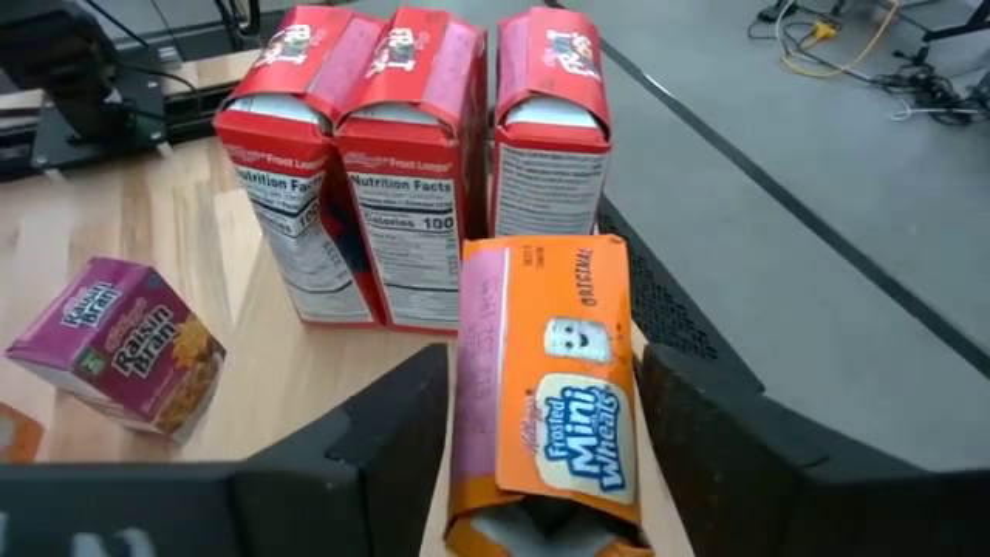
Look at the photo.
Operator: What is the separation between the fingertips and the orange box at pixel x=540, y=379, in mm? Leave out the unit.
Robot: 15
